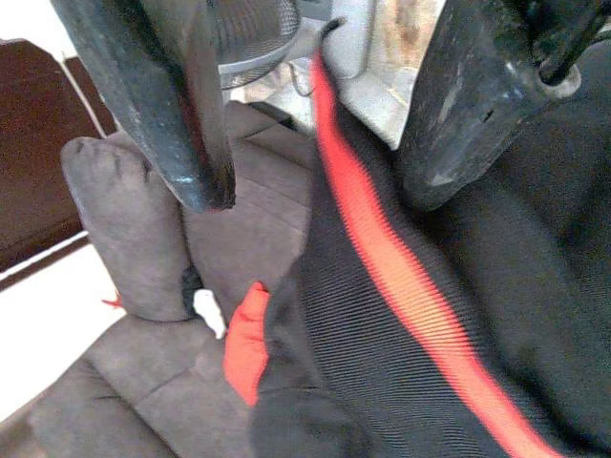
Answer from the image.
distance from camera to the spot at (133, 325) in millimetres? 962 mm
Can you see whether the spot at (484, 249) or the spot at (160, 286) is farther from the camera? The spot at (160, 286)
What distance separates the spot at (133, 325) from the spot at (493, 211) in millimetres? 1023 mm
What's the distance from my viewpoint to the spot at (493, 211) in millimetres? 94 mm
